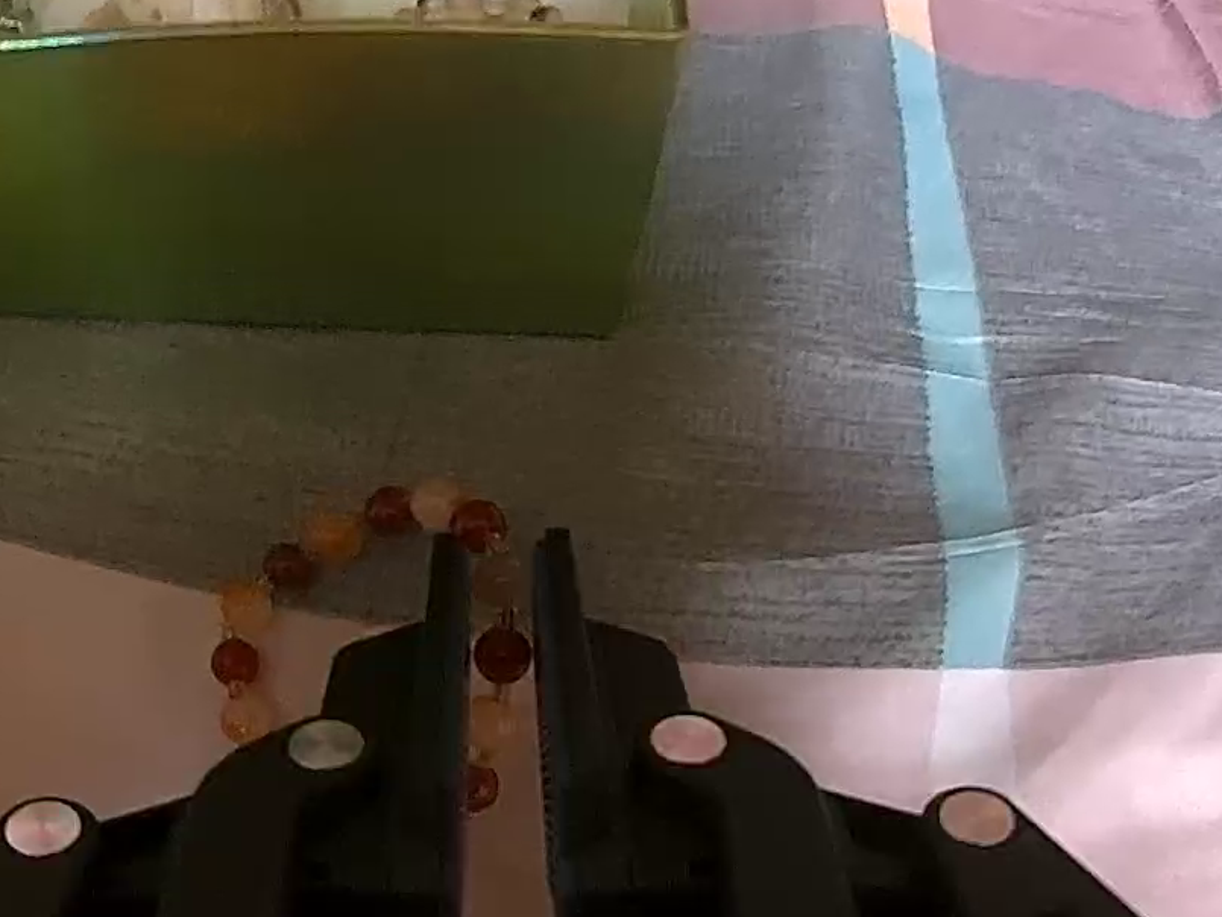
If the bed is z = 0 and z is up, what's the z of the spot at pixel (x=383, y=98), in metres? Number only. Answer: 0.060
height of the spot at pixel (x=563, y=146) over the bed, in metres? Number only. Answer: 0.051
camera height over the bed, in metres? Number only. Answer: 0.148
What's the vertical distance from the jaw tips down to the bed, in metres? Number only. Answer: 0.019
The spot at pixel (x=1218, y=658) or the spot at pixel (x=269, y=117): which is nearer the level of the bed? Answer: spot at pixel (x=1218, y=658)
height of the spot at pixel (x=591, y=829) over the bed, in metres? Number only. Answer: 0.066
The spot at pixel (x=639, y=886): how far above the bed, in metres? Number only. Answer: 0.070
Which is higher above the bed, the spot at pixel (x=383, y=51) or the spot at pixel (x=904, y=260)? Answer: spot at pixel (x=383, y=51)
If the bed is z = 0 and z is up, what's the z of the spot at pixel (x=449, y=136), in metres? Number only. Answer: 0.052
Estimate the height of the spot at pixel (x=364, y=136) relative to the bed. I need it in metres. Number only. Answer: 0.052
